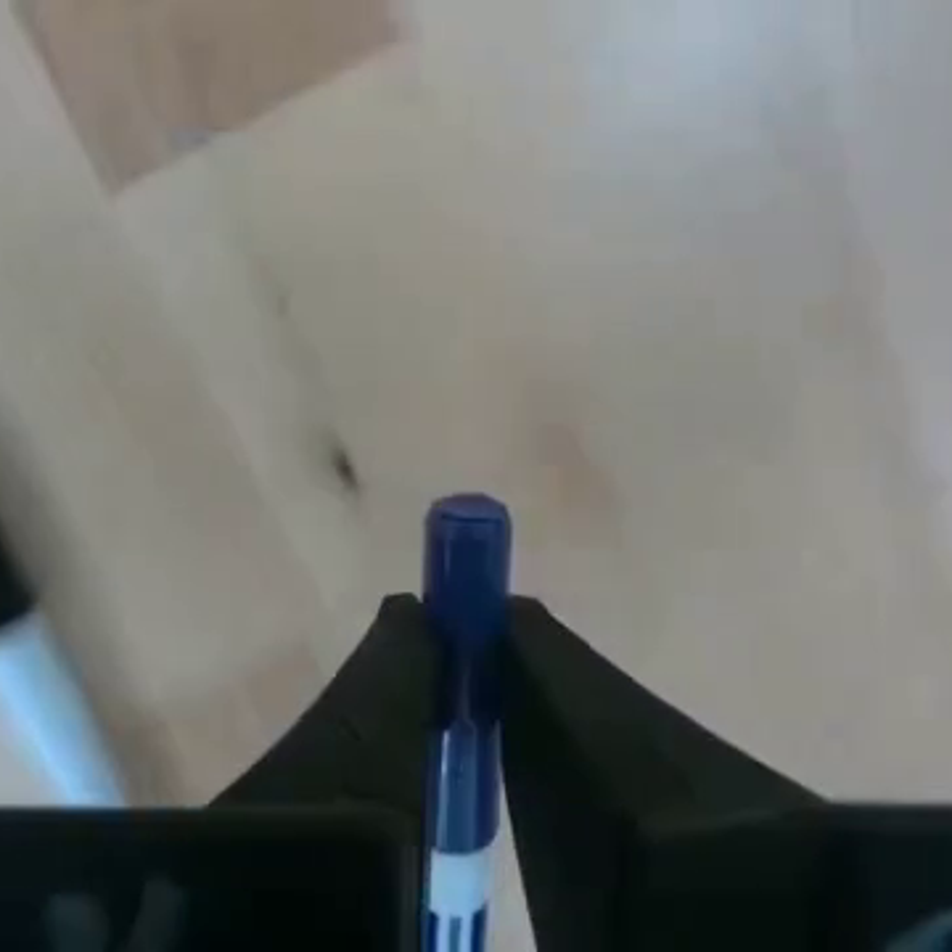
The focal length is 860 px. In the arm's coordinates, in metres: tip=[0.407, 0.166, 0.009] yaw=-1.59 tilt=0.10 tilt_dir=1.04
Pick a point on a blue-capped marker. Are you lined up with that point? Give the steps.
Blue-capped marker: pixel (458, 596)
Going straight down, the gripper lands at: (462, 565)
Gap right in the image ≈ 0.000 m
Gap up in the image ≈ 0.007 m, after correcting for the viewing angle (in raw pixels, the point is below the landing spot)
Image right, in the arm's axes = (cos(yaw), sin(yaw)) = (cos(-1.59), sin(-1.59)) = (-0.019, -1.000)
Image up, in the arm's axes = (-sin(yaw), cos(yaw)) = (1.000, -0.019)
Move = gap right × image right + gap up × image up = 0.000 × (-0.019, -1.000) + 0.007 × (1.000, -0.019) = (0.007, 0.000) m
Target = tip + move = (0.407, 0.166) + (0.007, 0.000) = (0.414, 0.166) m
Distance to move = √(0.007² + 0.000²) = 0.007 m
Lined up (within 0.02 m)? 0.007 < 0.02, so yes
